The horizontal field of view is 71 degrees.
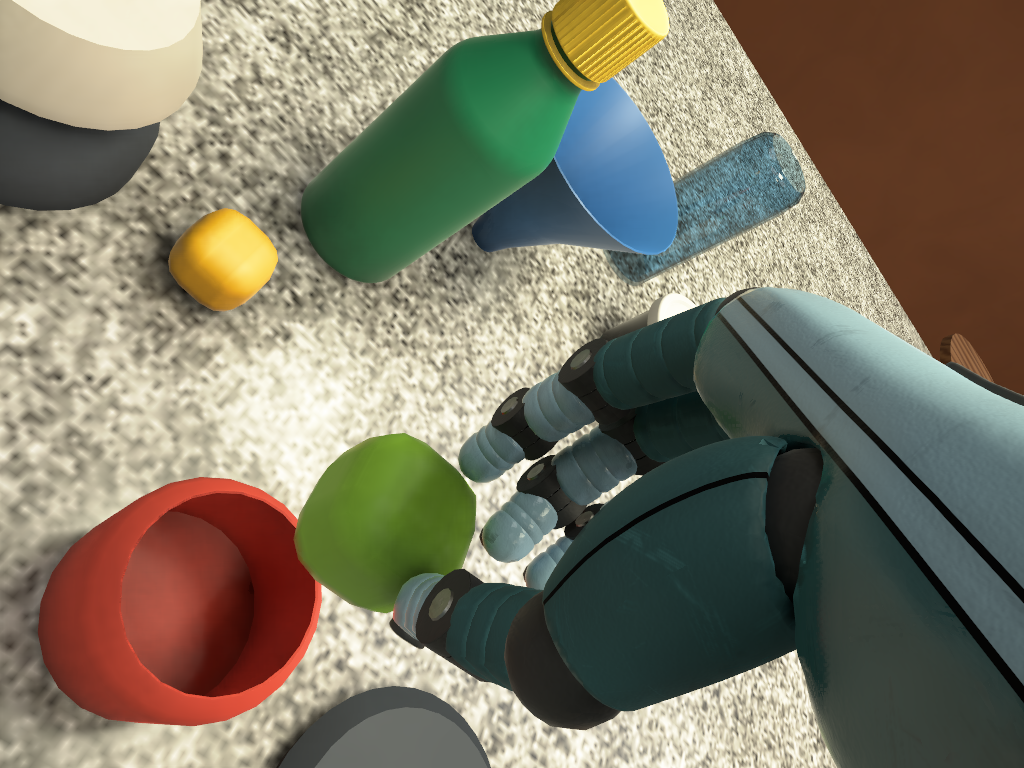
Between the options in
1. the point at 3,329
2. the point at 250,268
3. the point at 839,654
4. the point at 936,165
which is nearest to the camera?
the point at 839,654

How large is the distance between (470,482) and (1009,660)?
0.320 m

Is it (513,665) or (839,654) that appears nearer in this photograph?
(839,654)

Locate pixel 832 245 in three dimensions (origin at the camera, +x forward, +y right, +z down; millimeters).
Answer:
(967, 433, -187)

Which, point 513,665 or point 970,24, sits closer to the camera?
point 513,665

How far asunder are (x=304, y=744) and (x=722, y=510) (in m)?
0.233

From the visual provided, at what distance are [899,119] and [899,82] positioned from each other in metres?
0.183

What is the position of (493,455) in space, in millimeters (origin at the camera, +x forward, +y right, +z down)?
(160, -4, 16)

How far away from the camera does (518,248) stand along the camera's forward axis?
1.503ft

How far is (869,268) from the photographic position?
1.067 meters

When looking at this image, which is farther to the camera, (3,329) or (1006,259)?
(1006,259)

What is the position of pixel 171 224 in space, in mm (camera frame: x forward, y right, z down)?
(293, -140, -65)

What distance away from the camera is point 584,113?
0.406 metres

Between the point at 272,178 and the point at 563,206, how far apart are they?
0.139 meters

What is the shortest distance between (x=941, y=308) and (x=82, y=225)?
4665mm

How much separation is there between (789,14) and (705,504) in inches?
155.33

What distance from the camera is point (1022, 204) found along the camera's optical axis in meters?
3.590

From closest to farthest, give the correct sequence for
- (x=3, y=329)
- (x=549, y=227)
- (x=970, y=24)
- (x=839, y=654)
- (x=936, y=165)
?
(x=839, y=654)
(x=3, y=329)
(x=549, y=227)
(x=970, y=24)
(x=936, y=165)

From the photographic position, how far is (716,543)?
77 millimetres

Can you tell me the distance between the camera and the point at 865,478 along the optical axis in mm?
69

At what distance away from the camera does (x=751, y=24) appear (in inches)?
135.84

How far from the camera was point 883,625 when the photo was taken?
6.0 centimetres

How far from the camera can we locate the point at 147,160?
0.295 meters
